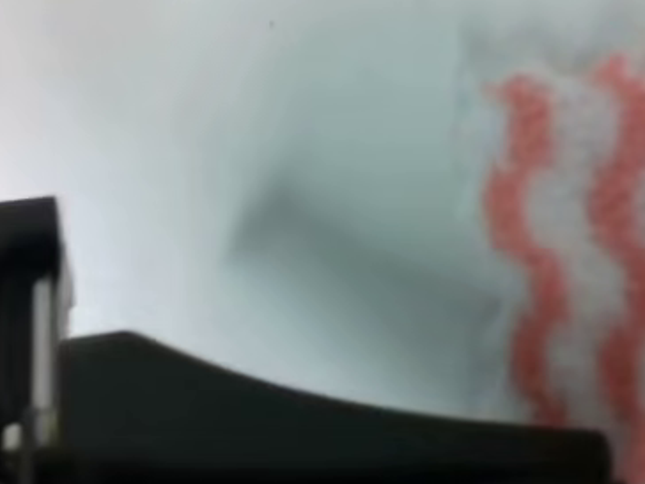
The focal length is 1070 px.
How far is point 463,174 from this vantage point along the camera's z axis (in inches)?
6.36

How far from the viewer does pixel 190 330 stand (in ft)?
0.662

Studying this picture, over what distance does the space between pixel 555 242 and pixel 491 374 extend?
0.026 meters

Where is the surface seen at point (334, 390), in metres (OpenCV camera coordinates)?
(0.002, 0.025, 0.184)

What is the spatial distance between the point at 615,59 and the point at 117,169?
101 millimetres

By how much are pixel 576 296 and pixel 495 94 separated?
0.032 m

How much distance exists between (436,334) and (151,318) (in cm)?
6.3

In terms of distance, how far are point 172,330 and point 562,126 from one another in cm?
9.3

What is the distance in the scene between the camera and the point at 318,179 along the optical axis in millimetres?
181

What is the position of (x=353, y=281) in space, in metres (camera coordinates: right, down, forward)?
(0.005, 0.007, 0.179)

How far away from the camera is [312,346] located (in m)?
0.185

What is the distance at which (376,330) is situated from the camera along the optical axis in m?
0.177

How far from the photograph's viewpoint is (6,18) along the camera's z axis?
0.219 metres

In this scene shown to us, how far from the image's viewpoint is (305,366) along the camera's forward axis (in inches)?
7.37

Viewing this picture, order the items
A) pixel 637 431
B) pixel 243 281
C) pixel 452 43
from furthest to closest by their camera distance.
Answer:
pixel 243 281, pixel 452 43, pixel 637 431

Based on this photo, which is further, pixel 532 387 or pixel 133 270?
pixel 133 270

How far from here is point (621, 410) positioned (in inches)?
5.47

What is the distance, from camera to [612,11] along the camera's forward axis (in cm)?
14.8

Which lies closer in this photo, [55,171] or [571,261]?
[571,261]

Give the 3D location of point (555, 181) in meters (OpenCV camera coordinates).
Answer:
(0.031, -0.008, 0.142)

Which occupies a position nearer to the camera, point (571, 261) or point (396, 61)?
point (571, 261)

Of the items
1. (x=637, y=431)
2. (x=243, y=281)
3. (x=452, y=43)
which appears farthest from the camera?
(x=243, y=281)

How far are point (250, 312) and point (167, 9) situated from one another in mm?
56
